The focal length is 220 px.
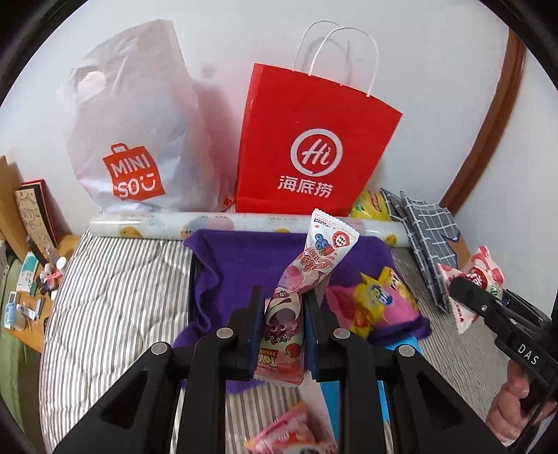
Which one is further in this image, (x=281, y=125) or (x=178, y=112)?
(x=281, y=125)

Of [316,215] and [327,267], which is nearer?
[327,267]

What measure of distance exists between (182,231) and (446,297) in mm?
498

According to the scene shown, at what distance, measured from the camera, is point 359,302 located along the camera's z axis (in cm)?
25.4

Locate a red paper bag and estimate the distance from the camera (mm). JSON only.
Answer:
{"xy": [314, 147], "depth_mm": 310}

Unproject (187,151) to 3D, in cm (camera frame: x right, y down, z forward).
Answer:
(-13.0, -11.7, 25.2)

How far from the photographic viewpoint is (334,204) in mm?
394

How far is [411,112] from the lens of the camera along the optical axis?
0.375m

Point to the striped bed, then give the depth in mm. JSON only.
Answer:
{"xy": [115, 300], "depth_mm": 216}

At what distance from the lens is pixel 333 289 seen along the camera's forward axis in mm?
305

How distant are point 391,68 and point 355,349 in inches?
19.30

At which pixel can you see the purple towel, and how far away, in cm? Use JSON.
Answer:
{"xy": [237, 265], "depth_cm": 31.2}

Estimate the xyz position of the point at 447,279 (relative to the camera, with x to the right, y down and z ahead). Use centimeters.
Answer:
(13.7, 3.5, 13.8)

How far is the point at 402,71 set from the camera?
11.74 inches

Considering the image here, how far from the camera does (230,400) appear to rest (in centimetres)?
17.7

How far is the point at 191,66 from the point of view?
0.833ft

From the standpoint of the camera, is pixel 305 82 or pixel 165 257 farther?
pixel 165 257

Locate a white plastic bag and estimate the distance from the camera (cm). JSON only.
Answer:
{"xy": [140, 133], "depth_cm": 20.1}

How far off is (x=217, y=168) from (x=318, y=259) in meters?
0.295

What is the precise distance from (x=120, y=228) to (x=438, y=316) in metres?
0.598

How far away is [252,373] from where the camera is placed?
66mm

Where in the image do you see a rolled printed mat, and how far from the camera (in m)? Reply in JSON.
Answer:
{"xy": [174, 227], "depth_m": 0.293}
